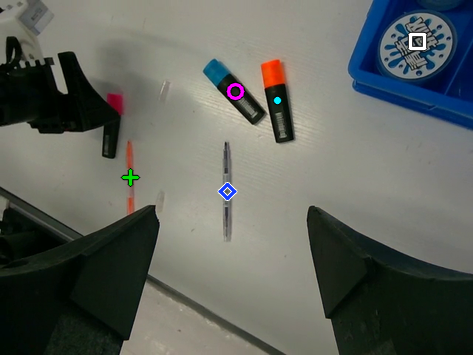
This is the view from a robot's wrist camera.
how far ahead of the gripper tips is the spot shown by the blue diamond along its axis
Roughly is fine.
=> 169 mm.
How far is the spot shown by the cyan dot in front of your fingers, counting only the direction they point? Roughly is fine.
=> 230 mm.
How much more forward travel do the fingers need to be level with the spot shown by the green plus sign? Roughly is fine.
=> 222 mm.
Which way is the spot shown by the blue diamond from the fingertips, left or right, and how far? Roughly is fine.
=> Left: 18 mm.
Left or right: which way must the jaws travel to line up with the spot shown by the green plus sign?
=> Left.
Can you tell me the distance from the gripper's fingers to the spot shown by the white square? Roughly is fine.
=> 244 mm.
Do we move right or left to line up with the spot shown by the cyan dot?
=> Right.
